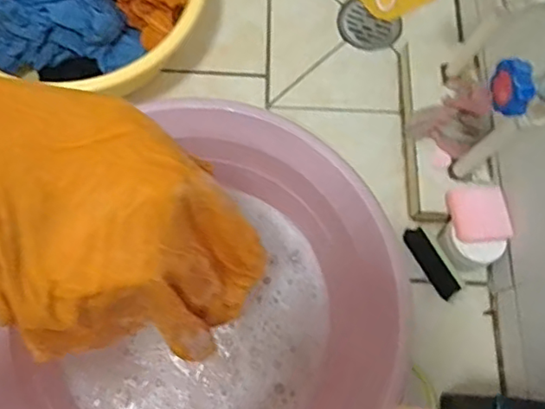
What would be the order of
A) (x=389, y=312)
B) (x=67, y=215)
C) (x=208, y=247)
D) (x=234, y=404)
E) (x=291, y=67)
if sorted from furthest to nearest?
(x=291, y=67) → (x=234, y=404) → (x=389, y=312) → (x=208, y=247) → (x=67, y=215)

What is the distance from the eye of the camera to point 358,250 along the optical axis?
0.668 metres

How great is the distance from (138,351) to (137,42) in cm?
42.3

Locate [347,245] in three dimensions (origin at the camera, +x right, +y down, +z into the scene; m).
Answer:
(0.088, 0.048, 0.697)

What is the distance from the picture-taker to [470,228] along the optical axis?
764mm

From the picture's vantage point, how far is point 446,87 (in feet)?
2.803

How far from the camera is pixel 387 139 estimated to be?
858 millimetres

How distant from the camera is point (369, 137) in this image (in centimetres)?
86.1

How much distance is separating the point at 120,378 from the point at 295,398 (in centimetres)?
21.9

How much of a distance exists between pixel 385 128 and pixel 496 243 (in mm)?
222

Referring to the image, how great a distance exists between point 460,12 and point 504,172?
1.080 ft

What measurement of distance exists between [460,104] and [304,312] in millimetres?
386

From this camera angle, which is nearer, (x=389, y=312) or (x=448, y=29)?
(x=389, y=312)

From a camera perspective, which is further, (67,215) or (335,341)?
(335,341)

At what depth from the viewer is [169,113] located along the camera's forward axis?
65.8cm

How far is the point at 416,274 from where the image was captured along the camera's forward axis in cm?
80.9

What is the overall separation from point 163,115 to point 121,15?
22.8 centimetres

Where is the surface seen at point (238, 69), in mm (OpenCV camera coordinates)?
(-54, -212, 891)

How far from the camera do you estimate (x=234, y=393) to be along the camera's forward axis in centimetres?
72.4

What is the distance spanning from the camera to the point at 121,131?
11.85 inches

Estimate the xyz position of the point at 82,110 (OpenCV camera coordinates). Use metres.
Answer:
(-0.098, -0.049, 0.288)

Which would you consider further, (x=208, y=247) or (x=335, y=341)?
(x=335, y=341)

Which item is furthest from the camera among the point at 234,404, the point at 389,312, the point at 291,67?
the point at 291,67
